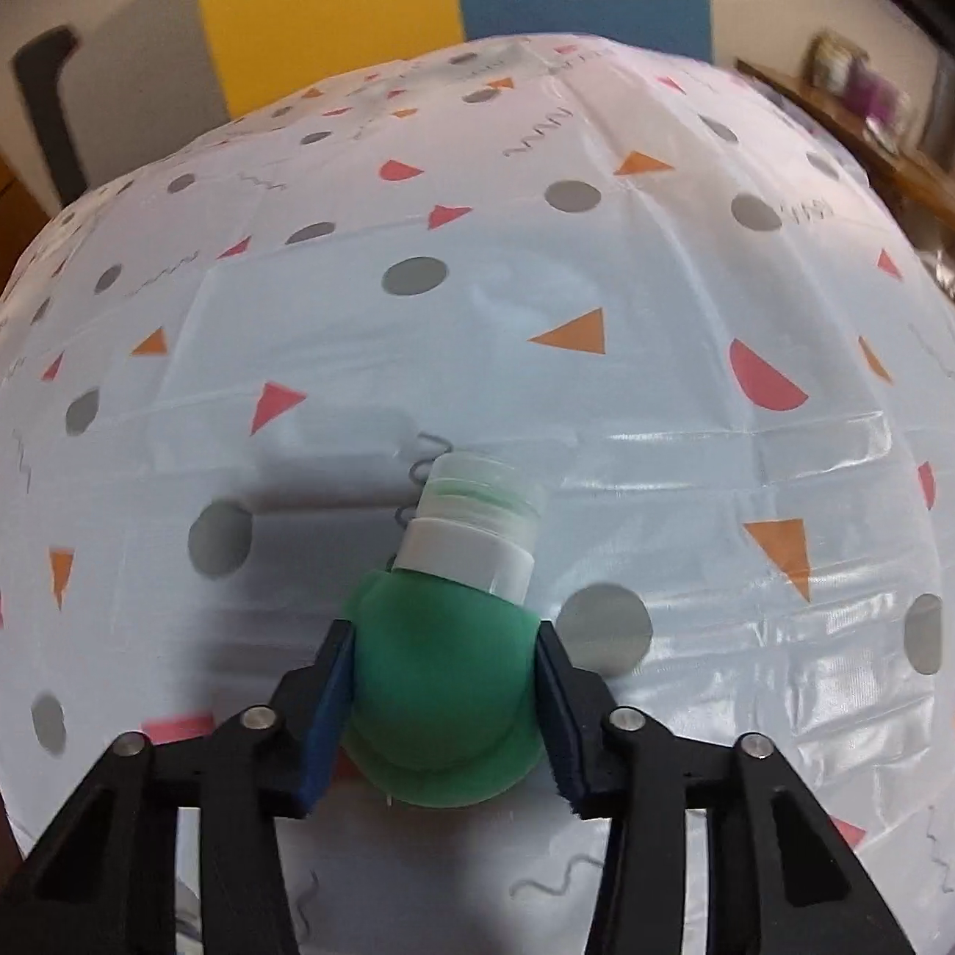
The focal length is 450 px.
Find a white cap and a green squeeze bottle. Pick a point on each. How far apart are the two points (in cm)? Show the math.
White cap: pixel (474, 528), depth ≈ 11.3 cm
Green squeeze bottle: pixel (441, 727), depth ≈ 9.5 cm
Gap across the image ≈ 4.6 cm
Depth gap = 11.3 - 9.5 = 1.8 cm
Distance = √(gap across the image² + depth gap²) = √(4.6² + 1.8²) = 4.9 cm
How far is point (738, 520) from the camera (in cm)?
13.2
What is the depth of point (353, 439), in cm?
16.3
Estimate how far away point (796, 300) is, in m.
0.136
